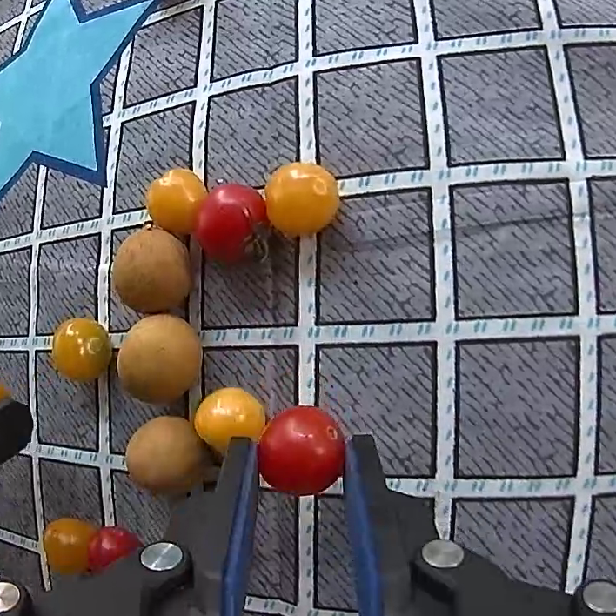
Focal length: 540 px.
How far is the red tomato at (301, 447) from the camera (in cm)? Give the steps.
True span ≈ 2.1 cm
Edge pixels: (301, 406), (301, 495)
Apparent span = 495 − 406 = 89 px
Depth = focal length × true span ÷ apparent span = 540 × 2.1 ÷ 89 = 12.7 cm
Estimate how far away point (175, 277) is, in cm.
15.4
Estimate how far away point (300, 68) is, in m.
0.16
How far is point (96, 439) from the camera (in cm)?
18.4
